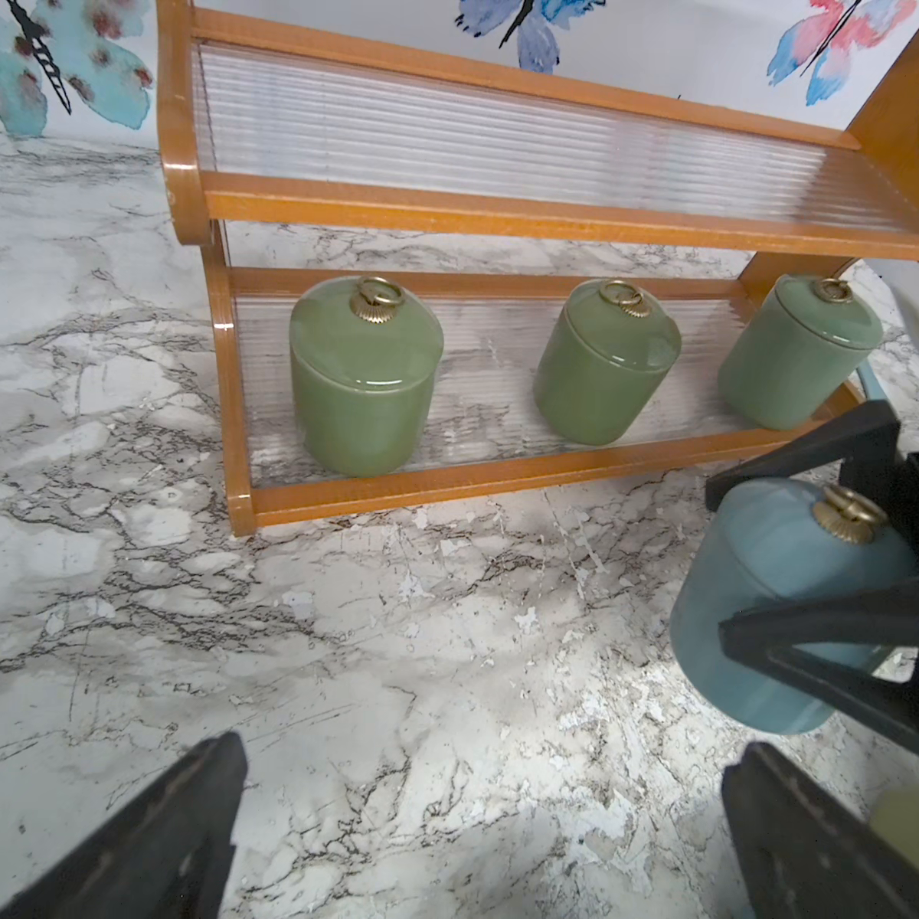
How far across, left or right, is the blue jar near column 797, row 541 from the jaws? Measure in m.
0.116 m right.

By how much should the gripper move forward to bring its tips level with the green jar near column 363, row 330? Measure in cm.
18.0 cm.

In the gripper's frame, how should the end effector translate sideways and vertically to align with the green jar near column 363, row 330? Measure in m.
0.055 m left, then 0.033 m up.

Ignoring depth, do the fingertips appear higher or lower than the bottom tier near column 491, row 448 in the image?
Lower.

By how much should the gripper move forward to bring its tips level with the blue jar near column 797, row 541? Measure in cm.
9.4 cm.

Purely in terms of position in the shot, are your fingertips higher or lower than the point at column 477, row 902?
Higher.

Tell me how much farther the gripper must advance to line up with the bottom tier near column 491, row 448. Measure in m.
0.257 m.

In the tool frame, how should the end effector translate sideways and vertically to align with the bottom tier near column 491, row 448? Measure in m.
0.007 m right, then 0.060 m down.

